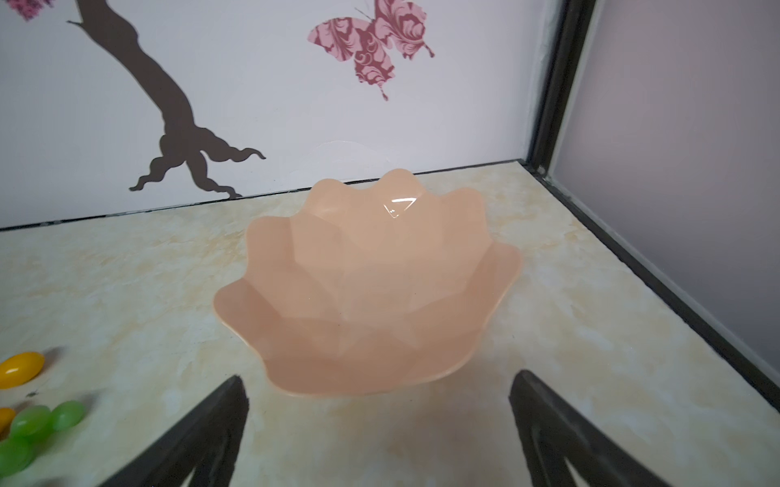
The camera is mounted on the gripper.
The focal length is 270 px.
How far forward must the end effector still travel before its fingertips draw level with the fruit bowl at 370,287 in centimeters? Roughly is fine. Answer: Roughly 18 cm.
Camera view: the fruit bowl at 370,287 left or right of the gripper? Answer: Going by the photo, left.
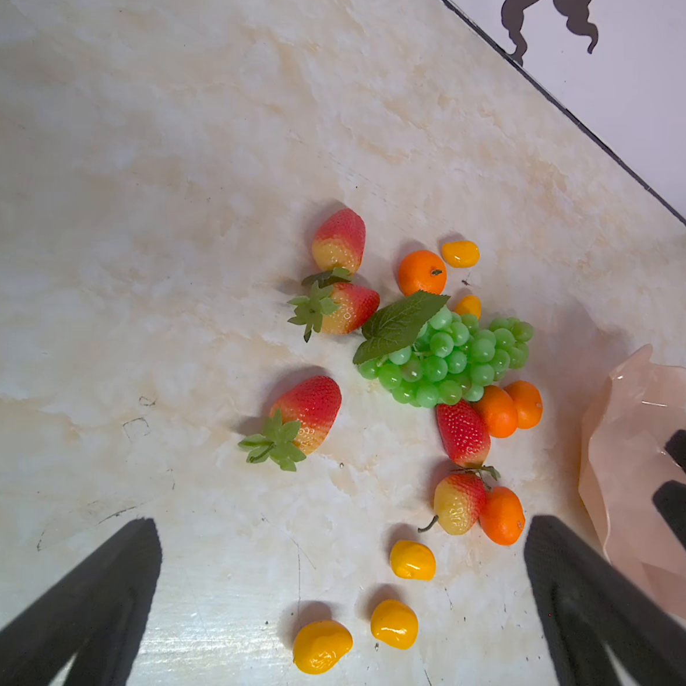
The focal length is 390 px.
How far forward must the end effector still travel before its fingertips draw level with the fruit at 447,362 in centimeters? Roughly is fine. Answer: Roughly 20 cm.
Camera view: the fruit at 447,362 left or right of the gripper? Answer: Going by the photo, right.
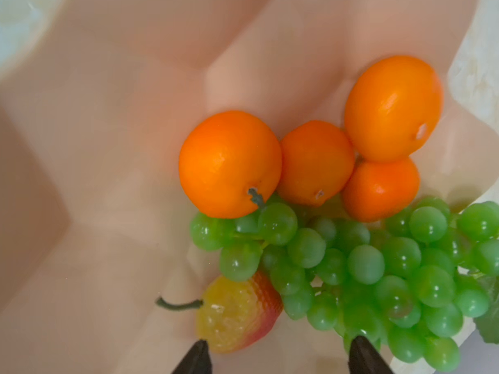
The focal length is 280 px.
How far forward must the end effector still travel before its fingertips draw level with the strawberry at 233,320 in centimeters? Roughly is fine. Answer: Roughly 3 cm.
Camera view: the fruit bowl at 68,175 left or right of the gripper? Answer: Going by the photo, left.
